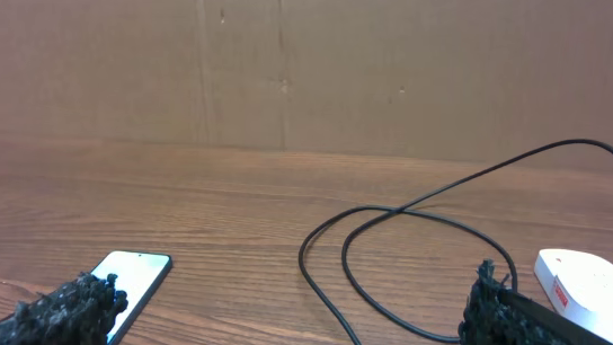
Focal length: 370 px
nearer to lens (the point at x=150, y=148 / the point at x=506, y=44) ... point at x=506, y=44
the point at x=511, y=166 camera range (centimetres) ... 59.0
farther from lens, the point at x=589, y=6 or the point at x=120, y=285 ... point at x=589, y=6
